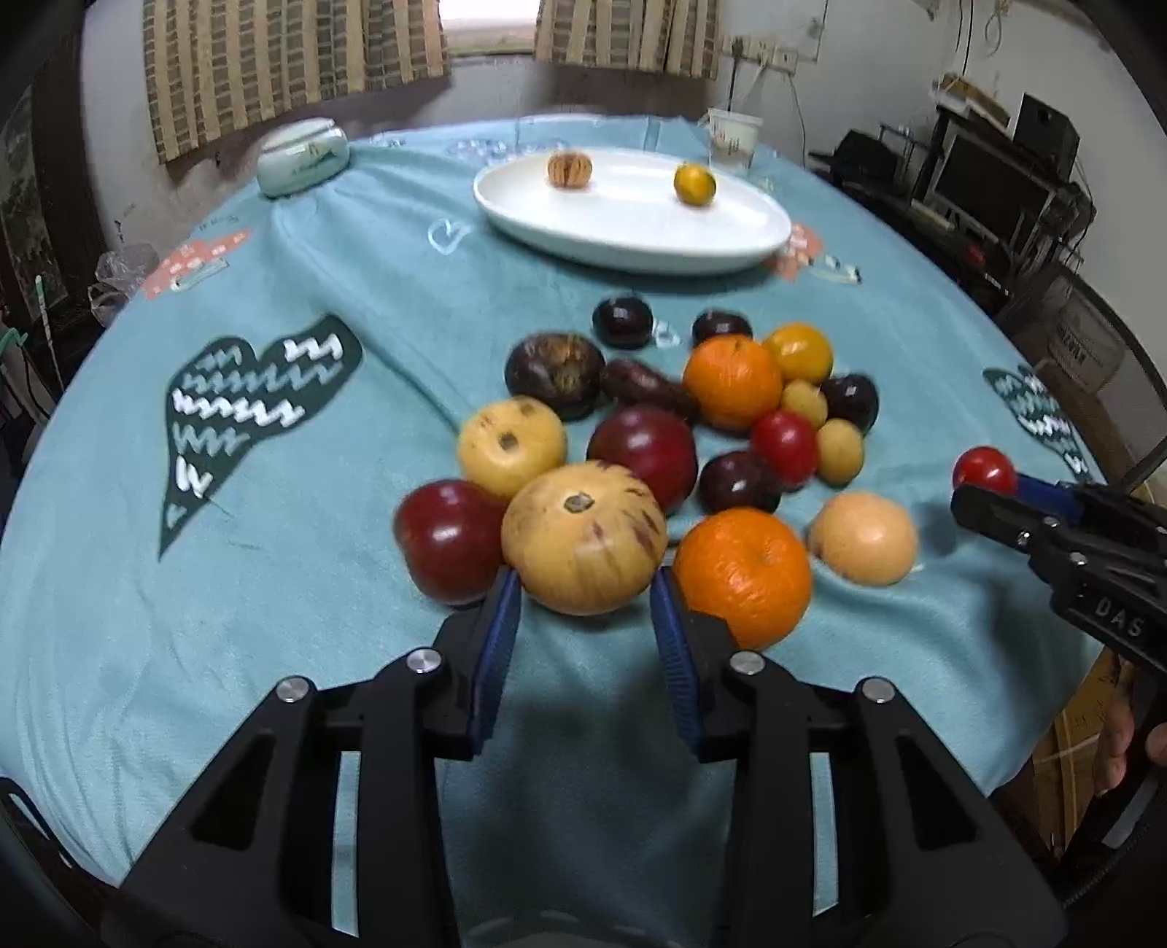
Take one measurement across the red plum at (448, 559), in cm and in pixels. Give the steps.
Real size ≈ 3.8 cm
Opposite edges: (447, 604), (450, 479)
Size in pixels = √((450 - 447)² + (604 - 479)²) = 125 px
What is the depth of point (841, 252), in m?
0.339
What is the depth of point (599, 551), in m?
0.108
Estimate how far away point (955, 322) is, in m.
0.287
